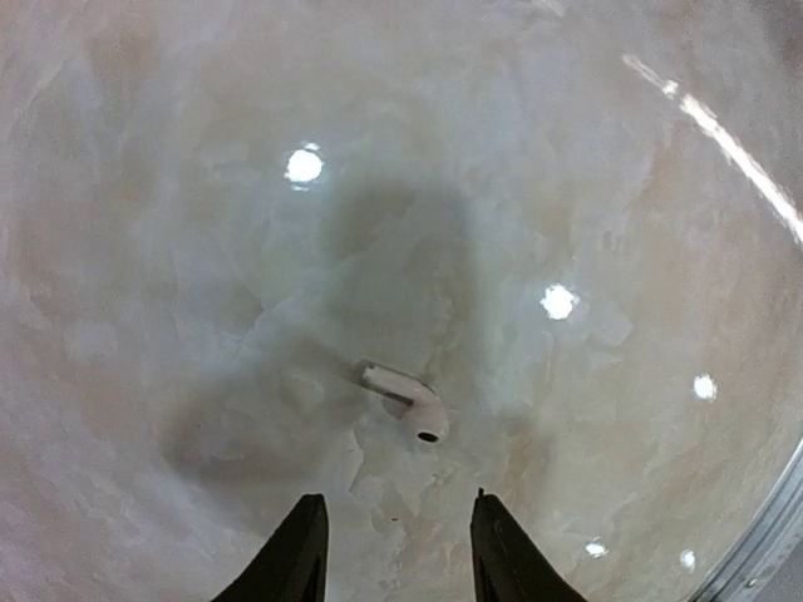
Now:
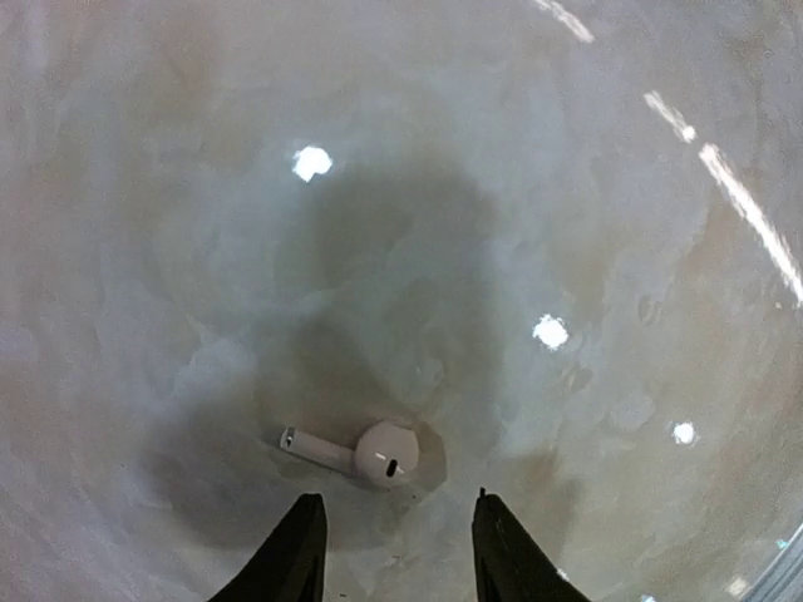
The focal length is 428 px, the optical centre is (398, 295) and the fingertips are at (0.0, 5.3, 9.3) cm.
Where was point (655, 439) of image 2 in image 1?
[638, 352]
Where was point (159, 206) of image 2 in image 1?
[219, 205]
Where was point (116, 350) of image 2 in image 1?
[190, 326]
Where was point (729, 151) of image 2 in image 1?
[667, 107]
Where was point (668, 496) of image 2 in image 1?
[661, 405]
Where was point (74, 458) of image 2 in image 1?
[153, 429]
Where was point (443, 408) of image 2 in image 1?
[456, 335]
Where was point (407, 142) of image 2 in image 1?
[404, 136]
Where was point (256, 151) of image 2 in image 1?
[291, 155]
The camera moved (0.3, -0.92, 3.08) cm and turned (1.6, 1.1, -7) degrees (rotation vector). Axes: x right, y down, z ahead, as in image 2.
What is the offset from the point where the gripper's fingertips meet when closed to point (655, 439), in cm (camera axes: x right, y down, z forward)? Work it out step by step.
In image 1: (638, 352)
Lens distortion: too large to triangulate
Estimated depth ≈ 11.4 cm
Right of the camera ≈ 8.2 cm
Down from the camera ≈ 4.6 cm
From the fingertips = (right, down, depth) − fingertips = (8.2, 4.6, 11.4) − (0.0, 5.3, 9.3) = (8.2, -0.7, 2.1) cm
Would closing now pinch that exact spot? no
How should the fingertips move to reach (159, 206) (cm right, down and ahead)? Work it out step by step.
In image 1: (219, 205)
Lens distortion: too large to triangulate
Estimated depth ≈ 8.7 cm
Right of the camera ≈ -5.5 cm
Down from the camera ≈ -2.1 cm
From the fingertips = (right, down, depth) − fingertips = (-5.5, -2.1, 8.7) − (0.0, 5.3, 9.3) = (-5.5, -7.4, -0.6) cm
Would closing now pinch that exact spot? no
